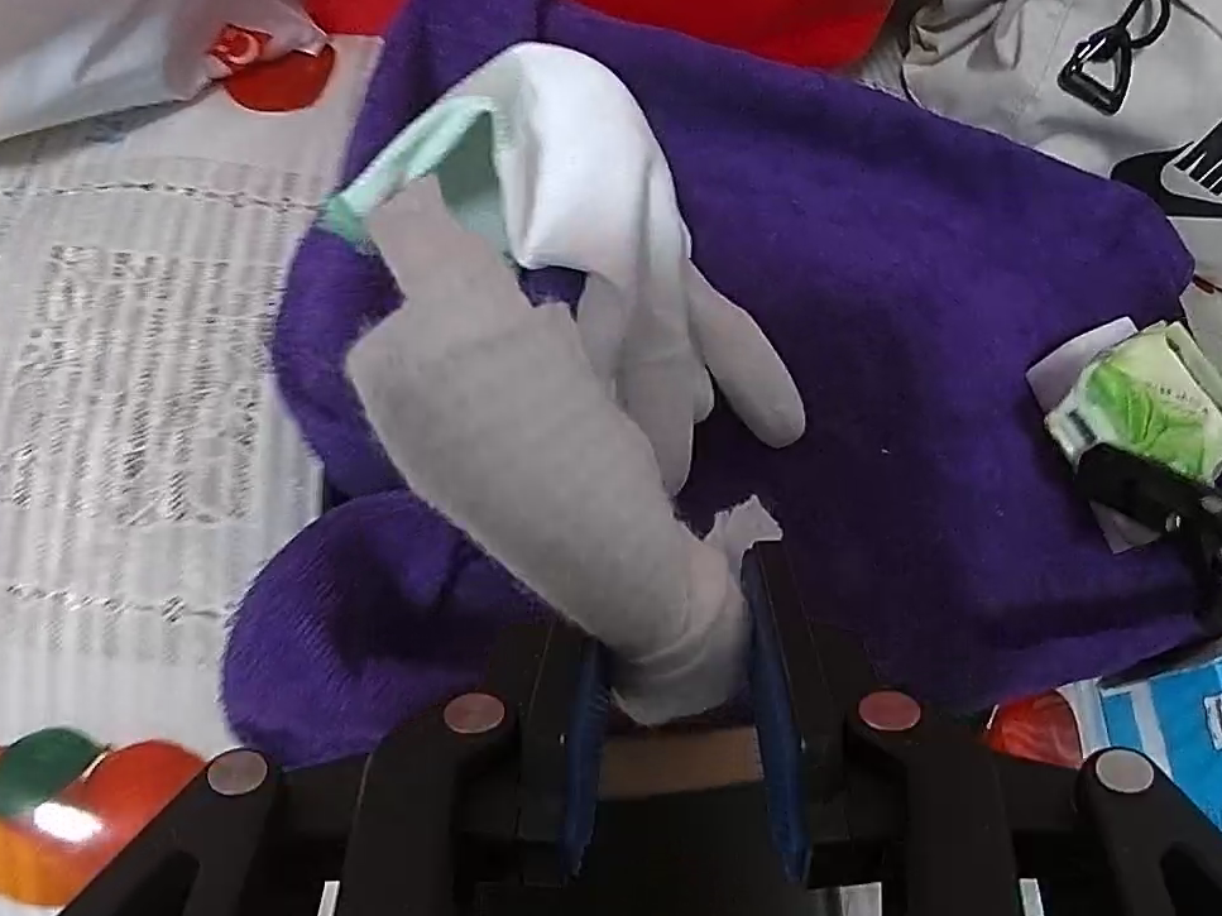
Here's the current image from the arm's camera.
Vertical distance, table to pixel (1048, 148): 36 mm
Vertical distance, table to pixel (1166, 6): 121 mm
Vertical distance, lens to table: 187 mm
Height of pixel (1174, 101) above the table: 90 mm
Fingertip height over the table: 64 mm
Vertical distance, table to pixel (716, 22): 32 mm
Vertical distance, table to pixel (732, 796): 63 mm
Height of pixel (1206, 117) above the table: 93 mm
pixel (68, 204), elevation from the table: 0 mm
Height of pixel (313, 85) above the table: 0 mm
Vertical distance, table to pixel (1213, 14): 132 mm
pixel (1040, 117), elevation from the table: 48 mm
